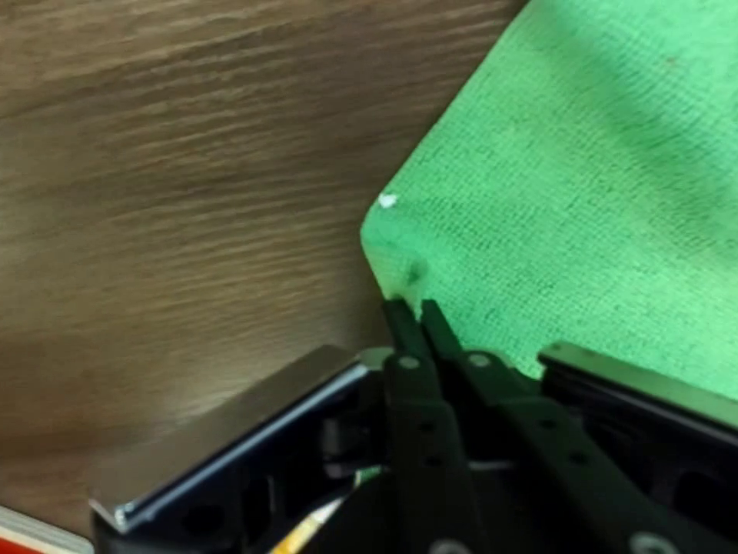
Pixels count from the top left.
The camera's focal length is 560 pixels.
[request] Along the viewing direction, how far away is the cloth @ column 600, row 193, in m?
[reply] 0.173m
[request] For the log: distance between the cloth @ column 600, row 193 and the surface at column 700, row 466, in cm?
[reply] 8.9cm
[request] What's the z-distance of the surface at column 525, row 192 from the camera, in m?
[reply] 0.174m
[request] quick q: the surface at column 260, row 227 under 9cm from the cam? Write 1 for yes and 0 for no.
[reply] 0
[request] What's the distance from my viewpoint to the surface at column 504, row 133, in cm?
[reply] 16.9cm
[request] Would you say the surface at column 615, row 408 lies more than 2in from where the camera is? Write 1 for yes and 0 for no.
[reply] 1
